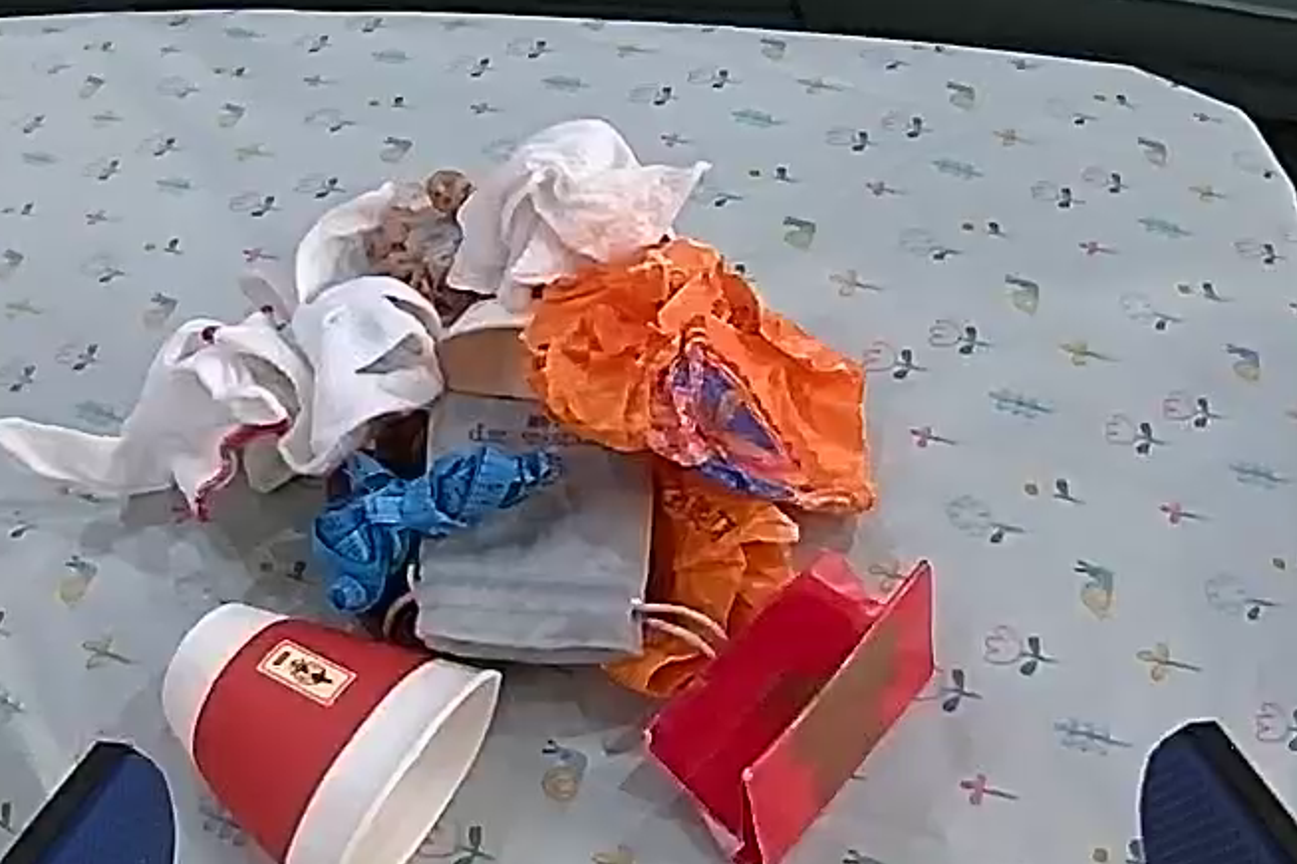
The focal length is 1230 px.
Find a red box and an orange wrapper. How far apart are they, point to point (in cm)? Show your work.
Red box: at (805, 718), depth ≈ 31.9 cm
Orange wrapper: at (702, 390), depth ≈ 39.0 cm
Gap across the image ≈ 9.1 cm
Depth gap = 39.0 − 31.9 = 7.1 cm
Total distance = √(gap across the image² + depth gap²) = √(9.1² + 7.1²) = 11.5 cm
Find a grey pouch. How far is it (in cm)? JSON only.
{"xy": [535, 588], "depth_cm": 37.1}
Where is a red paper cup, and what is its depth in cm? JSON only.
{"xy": [326, 745], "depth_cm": 32.8}
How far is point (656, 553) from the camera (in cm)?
39.7
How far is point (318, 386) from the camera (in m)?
0.392
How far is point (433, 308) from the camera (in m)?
0.443
